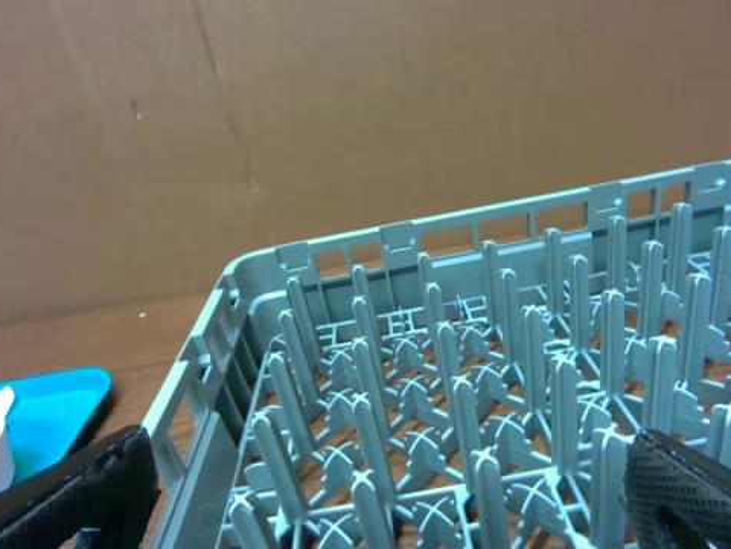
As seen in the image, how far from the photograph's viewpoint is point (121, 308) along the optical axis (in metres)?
0.665

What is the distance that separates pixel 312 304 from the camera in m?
0.466

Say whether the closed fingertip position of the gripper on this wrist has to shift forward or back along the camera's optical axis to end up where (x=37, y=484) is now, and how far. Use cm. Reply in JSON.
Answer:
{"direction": "back", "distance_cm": 2.4}

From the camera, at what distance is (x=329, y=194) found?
0.604 m

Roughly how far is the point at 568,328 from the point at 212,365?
0.286 meters

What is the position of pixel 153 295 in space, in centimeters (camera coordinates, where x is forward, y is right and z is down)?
(67.0, -28.2, 2.7)

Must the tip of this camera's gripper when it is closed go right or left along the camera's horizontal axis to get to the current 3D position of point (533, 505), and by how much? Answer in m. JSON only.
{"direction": "right", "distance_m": 0.087}

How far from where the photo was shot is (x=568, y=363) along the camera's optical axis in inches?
9.89

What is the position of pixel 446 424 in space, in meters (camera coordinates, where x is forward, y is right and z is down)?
(0.343, 0.057, 0.105)

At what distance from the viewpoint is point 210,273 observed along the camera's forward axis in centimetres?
65.4

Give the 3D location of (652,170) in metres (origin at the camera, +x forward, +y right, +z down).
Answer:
(0.579, 0.348, -0.127)

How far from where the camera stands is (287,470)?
0.276 metres

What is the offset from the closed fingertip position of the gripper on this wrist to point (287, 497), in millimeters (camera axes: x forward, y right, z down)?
(184, -48, 91)

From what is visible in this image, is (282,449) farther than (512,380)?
No

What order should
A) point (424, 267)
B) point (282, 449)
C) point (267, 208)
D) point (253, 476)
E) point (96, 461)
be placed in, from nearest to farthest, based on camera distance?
point (96, 461) → point (282, 449) → point (253, 476) → point (424, 267) → point (267, 208)

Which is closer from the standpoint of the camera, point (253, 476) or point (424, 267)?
point (253, 476)

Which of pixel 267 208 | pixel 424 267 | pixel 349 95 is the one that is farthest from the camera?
pixel 267 208

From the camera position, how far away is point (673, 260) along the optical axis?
1.344 feet

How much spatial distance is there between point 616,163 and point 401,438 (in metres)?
0.434

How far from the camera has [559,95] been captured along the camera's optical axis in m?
0.546

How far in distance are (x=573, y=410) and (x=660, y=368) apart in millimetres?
62

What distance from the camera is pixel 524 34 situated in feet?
1.706

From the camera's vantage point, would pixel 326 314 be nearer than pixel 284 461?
No

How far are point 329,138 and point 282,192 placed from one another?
0.089 meters

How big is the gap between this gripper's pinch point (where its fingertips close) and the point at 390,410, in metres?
0.295

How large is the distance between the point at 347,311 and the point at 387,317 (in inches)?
1.52

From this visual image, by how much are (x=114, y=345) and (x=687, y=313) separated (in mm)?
562
